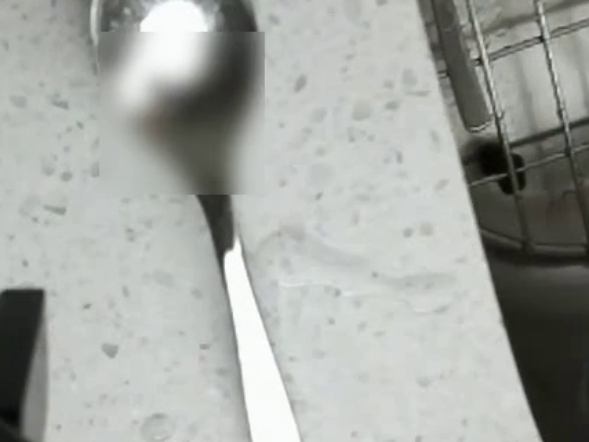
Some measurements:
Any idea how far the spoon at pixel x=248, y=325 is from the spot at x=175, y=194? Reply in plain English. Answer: Straight line: 3.4 centimetres.
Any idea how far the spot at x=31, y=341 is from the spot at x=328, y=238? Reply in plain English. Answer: Straight line: 10.5 centimetres.
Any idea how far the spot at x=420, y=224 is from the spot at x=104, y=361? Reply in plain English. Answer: Straight line: 7.8 centimetres.
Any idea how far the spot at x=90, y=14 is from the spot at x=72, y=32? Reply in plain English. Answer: Straight line: 0.5 centimetres.
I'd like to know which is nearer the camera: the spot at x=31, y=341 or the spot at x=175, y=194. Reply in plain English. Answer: Looks like the spot at x=31, y=341.
